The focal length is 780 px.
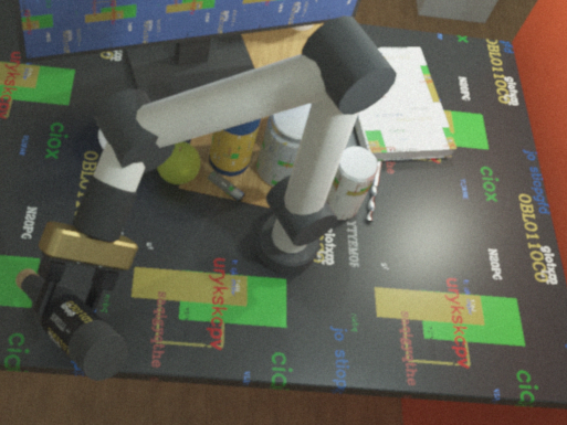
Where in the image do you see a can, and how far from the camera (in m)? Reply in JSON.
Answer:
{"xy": [352, 181], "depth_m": 1.176}

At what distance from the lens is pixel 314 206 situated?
1.072 meters

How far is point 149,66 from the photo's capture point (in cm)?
135.4

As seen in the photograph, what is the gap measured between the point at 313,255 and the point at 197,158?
0.782 ft

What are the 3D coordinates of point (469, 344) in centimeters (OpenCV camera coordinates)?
(28.1, 20.1, 120.3)

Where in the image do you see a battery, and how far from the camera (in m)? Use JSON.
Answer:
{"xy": [226, 186], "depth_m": 1.247}

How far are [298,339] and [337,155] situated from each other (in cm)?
32.2

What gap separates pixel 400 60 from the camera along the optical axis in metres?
1.452

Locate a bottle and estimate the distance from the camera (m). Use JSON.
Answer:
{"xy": [76, 329], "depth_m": 0.927}

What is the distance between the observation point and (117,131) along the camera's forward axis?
937 mm

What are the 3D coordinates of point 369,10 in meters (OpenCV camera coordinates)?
(0.312, -0.733, 2.807)

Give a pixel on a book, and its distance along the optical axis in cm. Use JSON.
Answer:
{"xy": [406, 114], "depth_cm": 138.5}

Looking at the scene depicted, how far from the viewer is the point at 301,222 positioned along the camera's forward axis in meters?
1.087

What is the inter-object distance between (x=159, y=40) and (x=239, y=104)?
456mm

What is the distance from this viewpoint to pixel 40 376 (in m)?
1.913

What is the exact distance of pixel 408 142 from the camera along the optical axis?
1352 millimetres

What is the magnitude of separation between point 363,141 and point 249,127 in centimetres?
26.1

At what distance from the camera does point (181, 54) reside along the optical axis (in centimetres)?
134.3
